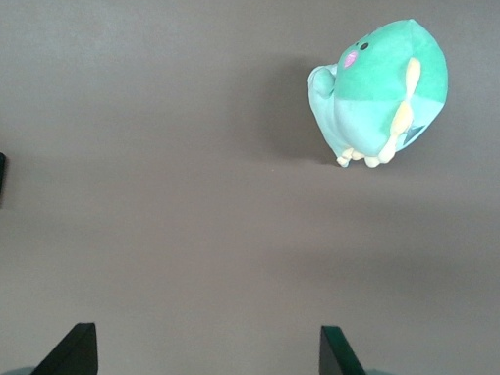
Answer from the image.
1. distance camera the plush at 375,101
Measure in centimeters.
34.7 centimeters, roughly.
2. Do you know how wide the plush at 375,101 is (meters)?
About 0.109 meters across.
